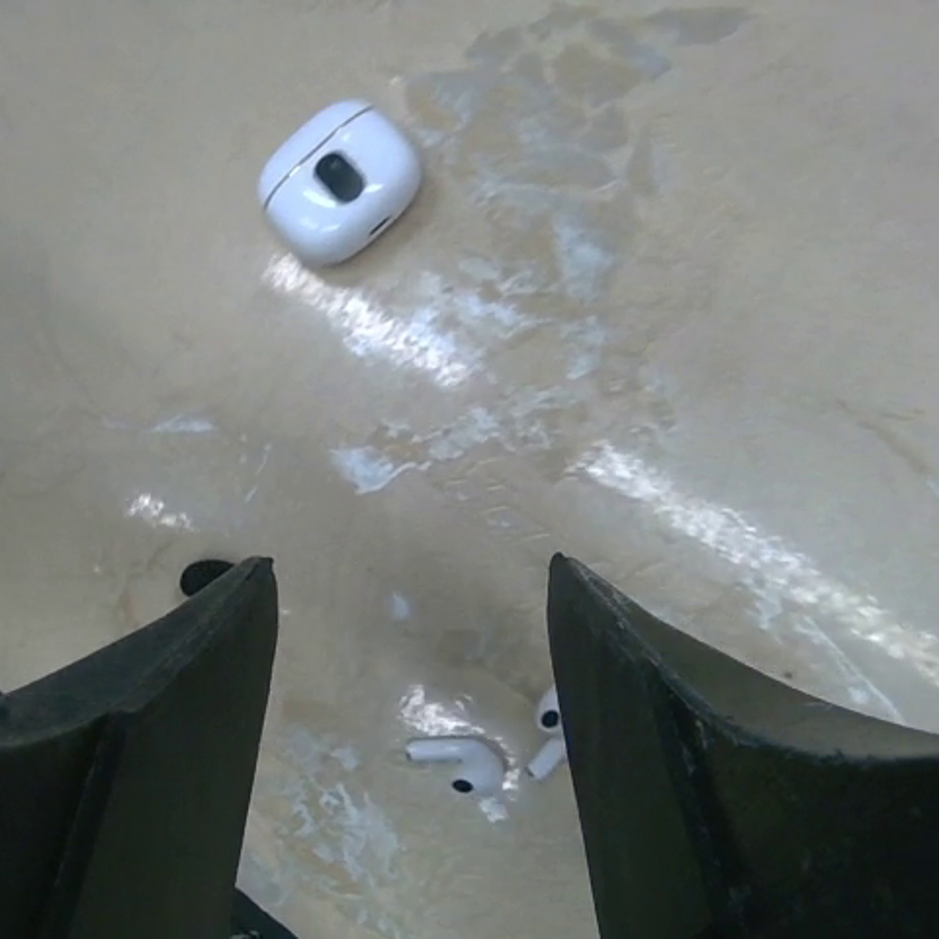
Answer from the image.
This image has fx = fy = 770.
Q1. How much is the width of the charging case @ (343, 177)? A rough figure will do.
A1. 5 cm wide.

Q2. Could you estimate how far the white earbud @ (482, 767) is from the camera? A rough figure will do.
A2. Close to 23 cm.

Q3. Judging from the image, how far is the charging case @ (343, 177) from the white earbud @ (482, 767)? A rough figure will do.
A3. They're about 19 cm apart.

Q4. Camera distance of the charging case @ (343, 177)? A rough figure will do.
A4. Around 25 cm.

